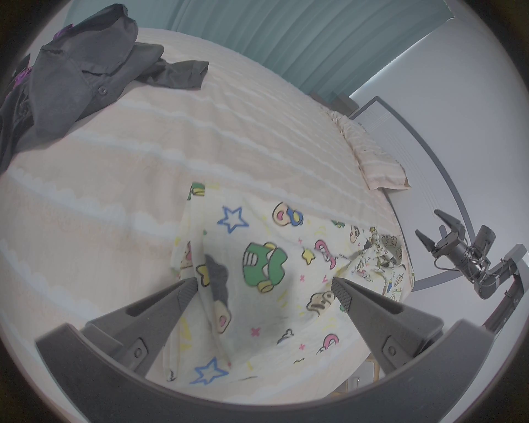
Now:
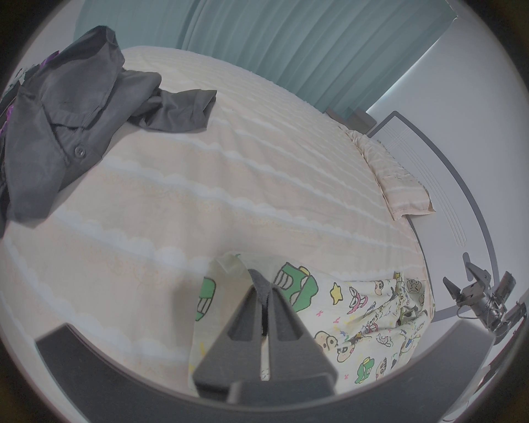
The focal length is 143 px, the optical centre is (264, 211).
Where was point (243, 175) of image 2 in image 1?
[230, 119]
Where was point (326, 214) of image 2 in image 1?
[300, 159]
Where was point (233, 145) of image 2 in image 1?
[222, 101]
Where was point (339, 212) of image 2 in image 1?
[312, 161]
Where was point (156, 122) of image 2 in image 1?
[161, 80]
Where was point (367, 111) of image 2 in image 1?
[350, 96]
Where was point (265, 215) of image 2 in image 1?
[247, 145]
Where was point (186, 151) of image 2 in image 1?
[185, 100]
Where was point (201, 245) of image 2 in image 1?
[197, 152]
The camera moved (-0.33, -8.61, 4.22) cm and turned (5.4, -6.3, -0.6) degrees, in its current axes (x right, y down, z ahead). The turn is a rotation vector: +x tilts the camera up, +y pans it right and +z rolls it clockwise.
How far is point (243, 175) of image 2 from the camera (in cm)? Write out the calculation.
Same point in image 1: (230, 119)
Lens distortion: too large to triangulate
Depth ≈ 18.9 cm
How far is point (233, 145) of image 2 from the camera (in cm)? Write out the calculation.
Same point in image 1: (222, 101)
Lens distortion: too large to triangulate
Depth ≈ 21.1 cm
